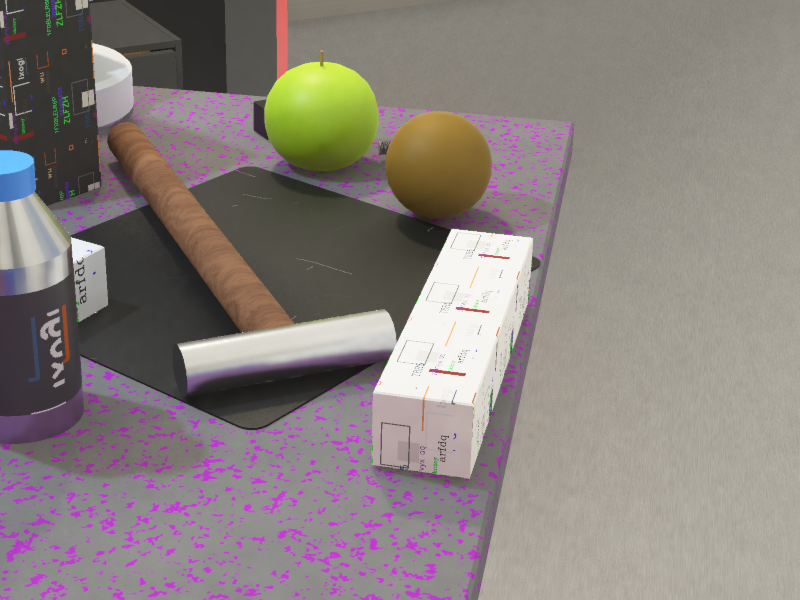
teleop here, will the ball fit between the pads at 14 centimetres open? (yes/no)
yes
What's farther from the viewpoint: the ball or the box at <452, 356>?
ball
